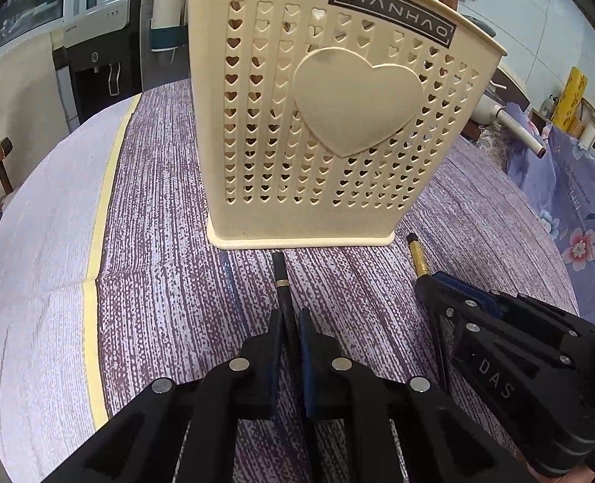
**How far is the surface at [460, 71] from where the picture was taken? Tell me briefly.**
Somewhere near 73 millimetres.

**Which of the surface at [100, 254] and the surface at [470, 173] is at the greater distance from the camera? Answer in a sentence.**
The surface at [470, 173] is more distant.

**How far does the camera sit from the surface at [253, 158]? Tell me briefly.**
Close to 105 millimetres.

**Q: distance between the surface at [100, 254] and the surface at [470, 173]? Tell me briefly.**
Around 434 millimetres.

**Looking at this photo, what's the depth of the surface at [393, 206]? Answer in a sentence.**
It's roughly 145 millimetres from the lens.

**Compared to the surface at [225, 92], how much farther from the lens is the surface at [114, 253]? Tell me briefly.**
Looks like 54 millimetres.

